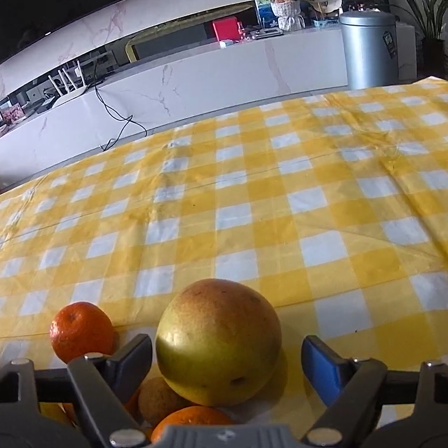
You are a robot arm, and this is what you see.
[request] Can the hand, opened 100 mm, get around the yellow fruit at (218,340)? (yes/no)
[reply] yes
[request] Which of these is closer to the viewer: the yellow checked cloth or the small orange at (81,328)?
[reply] small orange
